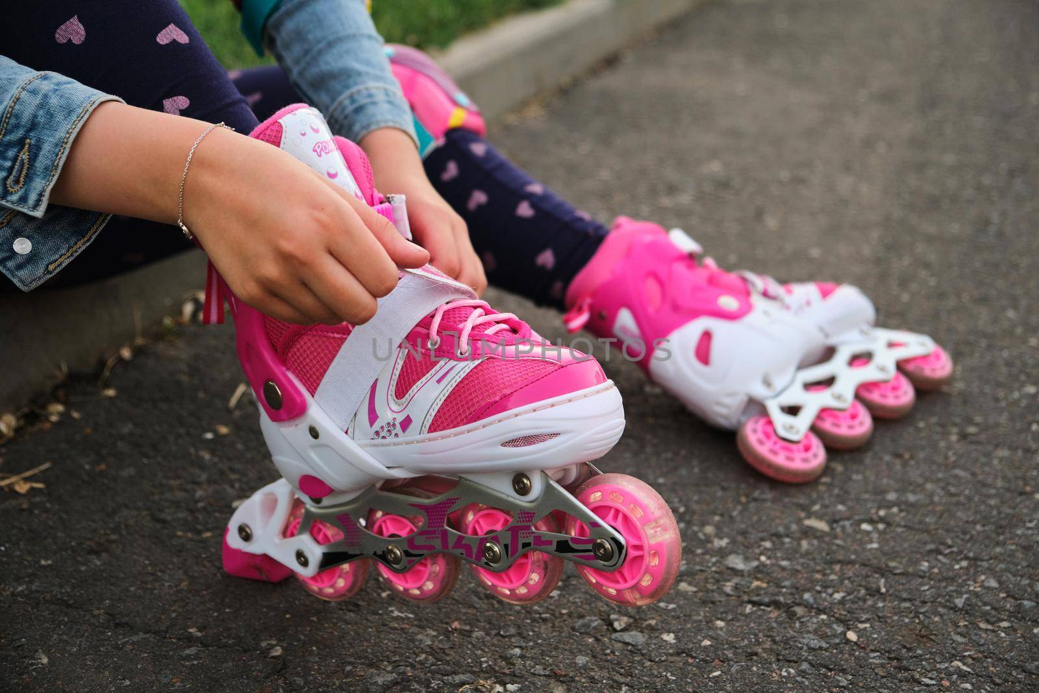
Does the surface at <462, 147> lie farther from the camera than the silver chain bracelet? yes
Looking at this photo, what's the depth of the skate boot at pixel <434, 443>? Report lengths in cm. 77.5
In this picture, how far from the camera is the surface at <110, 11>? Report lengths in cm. 80.9
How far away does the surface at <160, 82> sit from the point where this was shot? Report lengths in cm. 80.8
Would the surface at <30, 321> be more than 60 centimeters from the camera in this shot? yes
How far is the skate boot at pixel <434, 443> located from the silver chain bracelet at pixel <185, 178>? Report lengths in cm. 19.5
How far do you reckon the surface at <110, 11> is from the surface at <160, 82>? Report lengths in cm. 5.0
